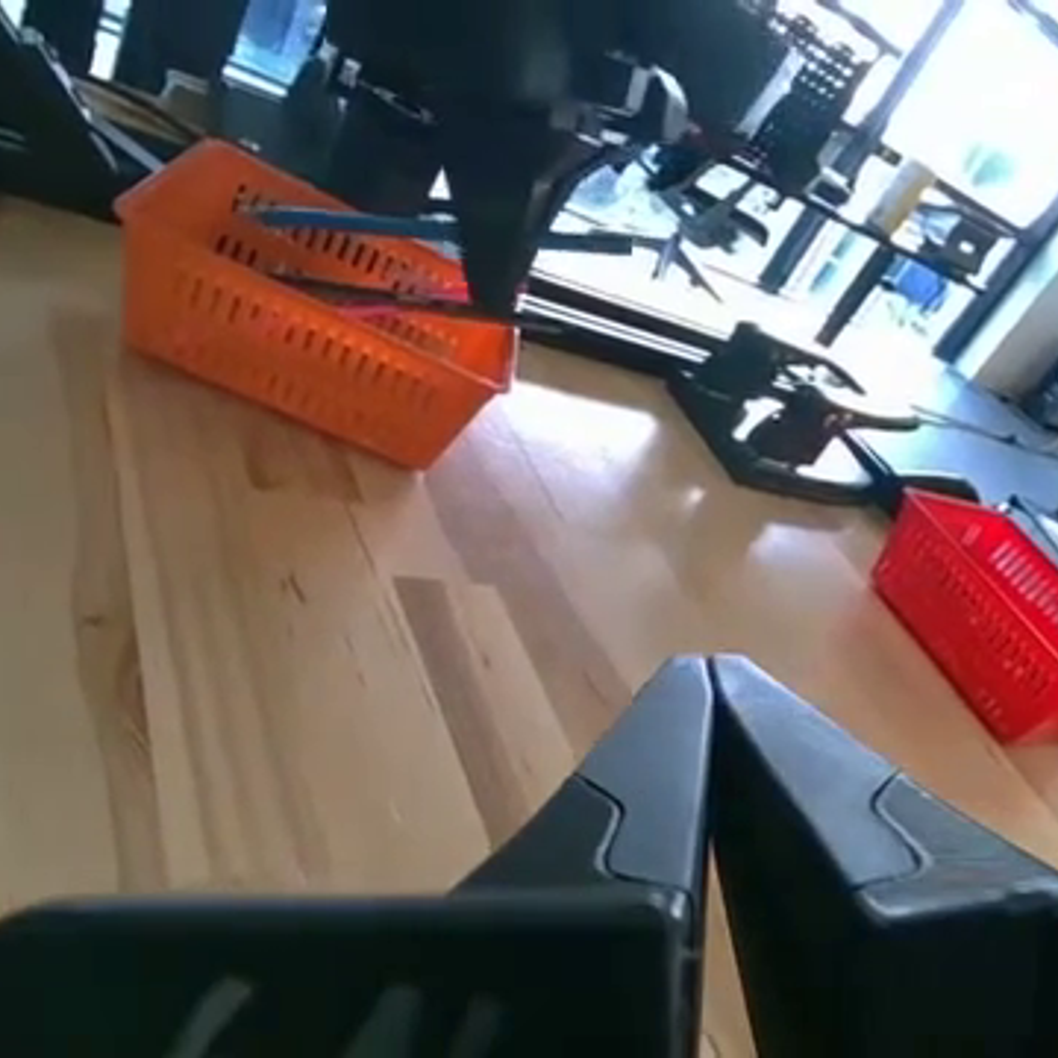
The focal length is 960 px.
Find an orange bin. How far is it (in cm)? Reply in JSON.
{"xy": [383, 377], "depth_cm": 37.4}
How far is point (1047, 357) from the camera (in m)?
5.264
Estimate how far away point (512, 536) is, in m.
0.403
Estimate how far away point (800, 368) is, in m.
0.614
